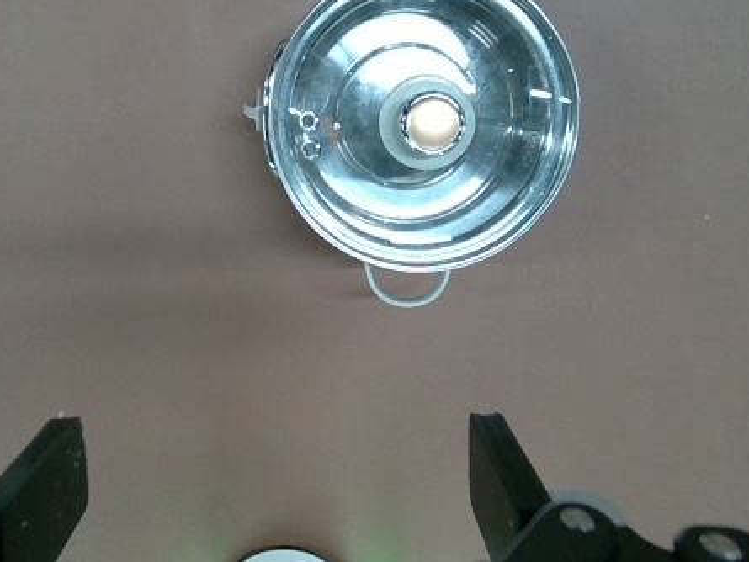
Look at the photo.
The pot has a width of 24 cm.
